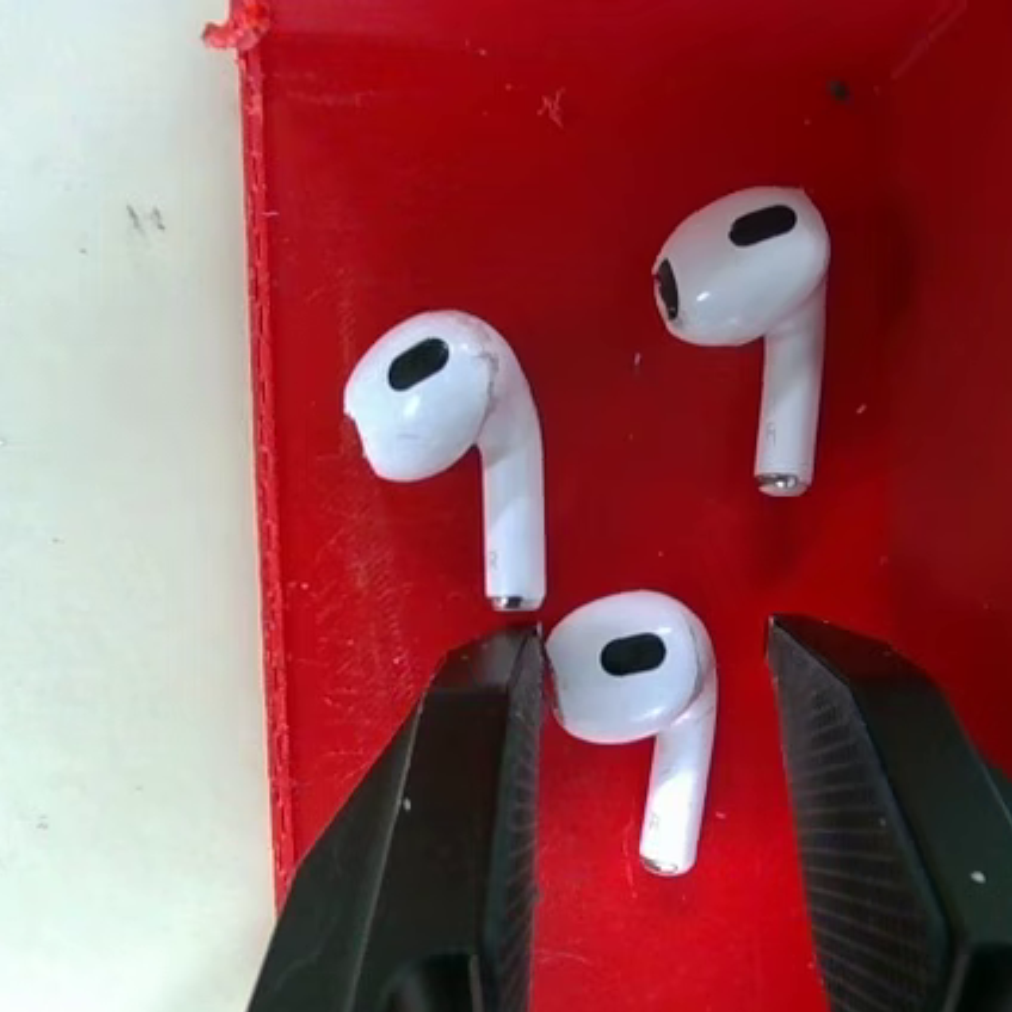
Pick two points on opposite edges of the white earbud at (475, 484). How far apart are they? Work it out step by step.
Real size ~ 3.4 cm
Opposite edges: (404, 324), (531, 609)
Size in the image = sqrt((531 - 404)**2 + (609 - 324)**2) = 312 px
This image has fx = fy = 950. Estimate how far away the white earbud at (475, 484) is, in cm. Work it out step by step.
Distance from the camera = focal length * real size / size in the image = 950 * 3.4 / 312 = 10.4 cm
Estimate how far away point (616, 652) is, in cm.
10.6
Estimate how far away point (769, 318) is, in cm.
10.7
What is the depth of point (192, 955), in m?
0.114
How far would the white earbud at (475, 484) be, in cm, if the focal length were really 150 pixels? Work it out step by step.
Distance from the camera = focal length * real size / size in the image = 150 * 3.4 / 312 = 1.6 cm
